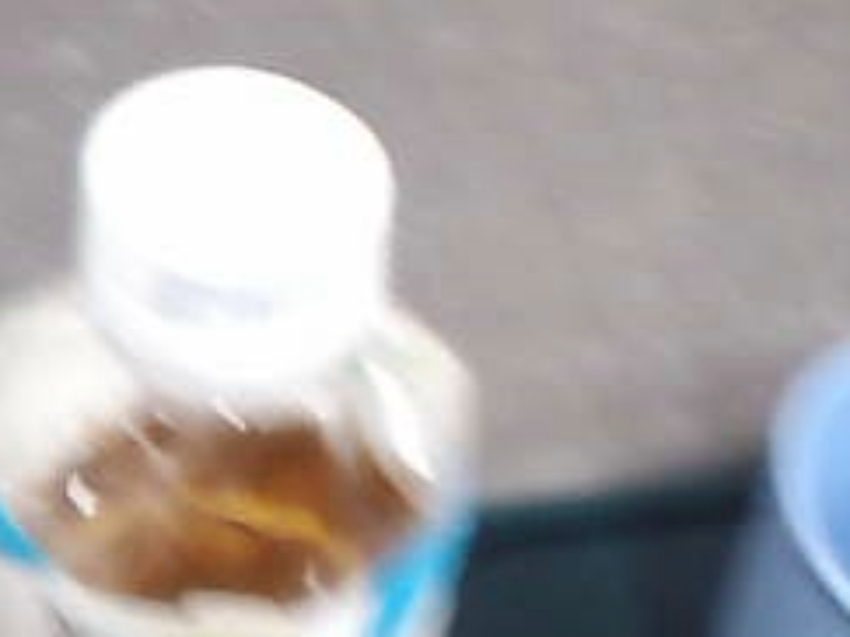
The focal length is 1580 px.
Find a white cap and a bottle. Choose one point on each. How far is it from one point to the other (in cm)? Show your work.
White cap: at (236, 187), depth ≈ 15.8 cm
Bottle: at (218, 442), depth ≈ 17.0 cm
Difference across the image ≈ 2.6 cm
Depth difference = 17.0 - 15.8 = 1.2 cm
Total distance = √(difference across the image² + depth difference²) = √(2.6² + 1.2²) = 2.9 cm
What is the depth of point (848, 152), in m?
0.51
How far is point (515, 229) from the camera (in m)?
0.47
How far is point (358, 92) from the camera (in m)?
0.50
